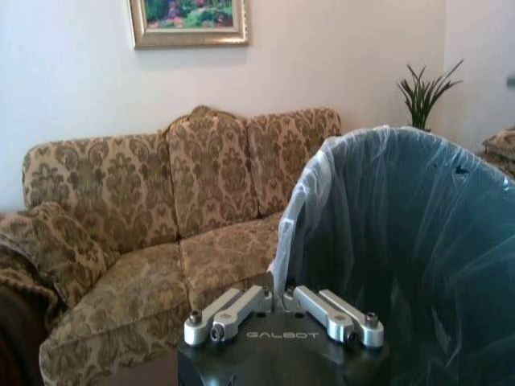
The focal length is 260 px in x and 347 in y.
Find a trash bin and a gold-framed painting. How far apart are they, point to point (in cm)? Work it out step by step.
Trash bin: at (397, 223), depth ≈ 27.2 cm
Gold-framed painting: at (163, 23), depth ≈ 174.4 cm
Difference across the image ≈ 117.9 cm
Depth difference = 174.4 − 27.2 = 147.2 cm
Distance = √(difference across the image² + depth difference²) = √(117.9² + 147.2²) = 188.6 cm
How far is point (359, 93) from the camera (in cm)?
235.7
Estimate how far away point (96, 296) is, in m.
1.077
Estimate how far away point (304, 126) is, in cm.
185.9
